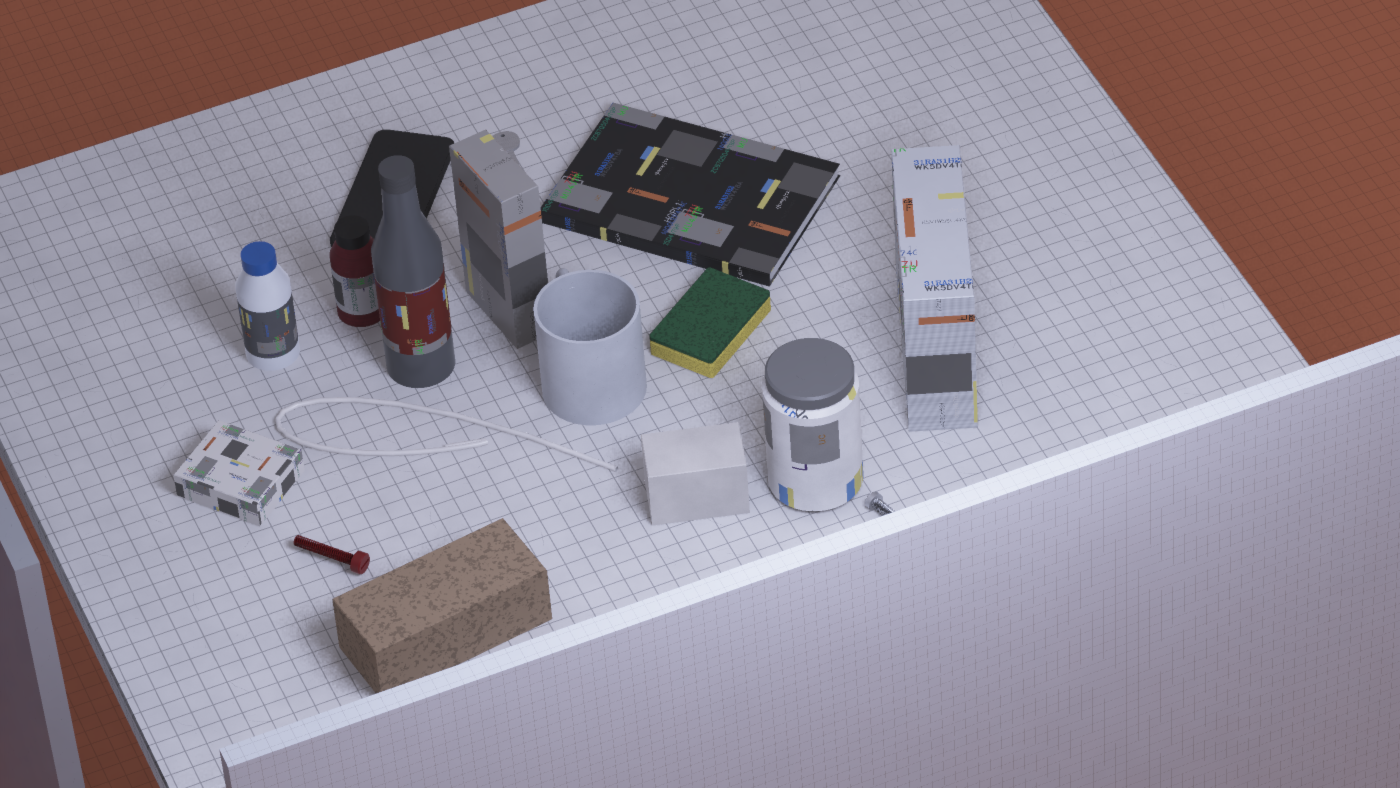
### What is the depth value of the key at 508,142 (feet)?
16.3ft

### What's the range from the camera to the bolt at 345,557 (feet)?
15.1ft

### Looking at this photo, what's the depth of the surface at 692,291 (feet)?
15.7ft

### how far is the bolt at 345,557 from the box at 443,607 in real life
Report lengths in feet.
0.5ft

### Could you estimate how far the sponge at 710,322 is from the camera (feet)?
15.6ft

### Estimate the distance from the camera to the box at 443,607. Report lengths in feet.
14.7ft

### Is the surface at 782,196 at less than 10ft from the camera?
nope

